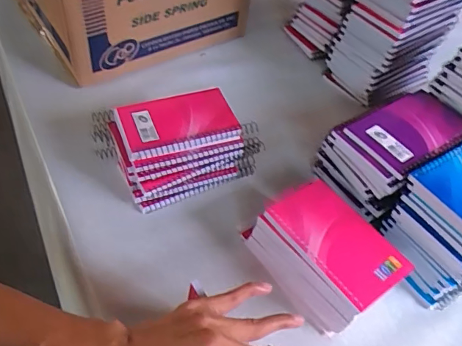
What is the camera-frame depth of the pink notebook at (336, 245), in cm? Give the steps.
Edges: (288, 192), (387, 291)
Physical span across the line of sight ≈ 14.0 cm
Apparent span = sqrt((387 - 288)^2 + (291 - 192)^2) = 140 px
Focal length ≈ 440 px
Depth = focal length * physical span / apparent span = 440 * 14.0 / 140 = 44.0 cm
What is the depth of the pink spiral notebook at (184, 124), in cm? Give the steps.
Edges: (121, 135), (233, 112)
Physical span across the line of sight ≈ 13.4 cm
Apparent span = sqrt((233 - 121)^2 + (135 - 112)^2) = 114 px
Depth = focal length * physical span / apparent span = 440 * 13.4 / 114 = 51.7 cm
